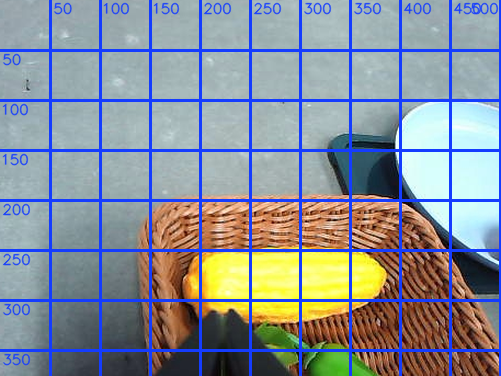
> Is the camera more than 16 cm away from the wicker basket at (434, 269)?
yes
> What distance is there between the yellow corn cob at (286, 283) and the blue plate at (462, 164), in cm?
I'd say 28.6 cm.
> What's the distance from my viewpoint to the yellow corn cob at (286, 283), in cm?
Looks like 29.0 cm.
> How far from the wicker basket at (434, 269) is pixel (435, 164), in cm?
Roughly 18.5 cm.
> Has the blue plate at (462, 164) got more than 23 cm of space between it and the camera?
yes
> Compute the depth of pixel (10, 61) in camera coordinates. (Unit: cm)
I'd say 45.1 cm.
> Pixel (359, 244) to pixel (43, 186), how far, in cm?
Approximately 23.6 cm.
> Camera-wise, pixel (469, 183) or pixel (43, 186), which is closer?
Should be pixel (43, 186).
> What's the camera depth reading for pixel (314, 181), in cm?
Estimated at 44.1 cm.
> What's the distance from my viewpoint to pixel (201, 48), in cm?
Somewhere near 53.6 cm.
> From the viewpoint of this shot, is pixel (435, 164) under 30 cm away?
no
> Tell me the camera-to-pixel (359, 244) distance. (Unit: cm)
I'd say 35.4 cm.
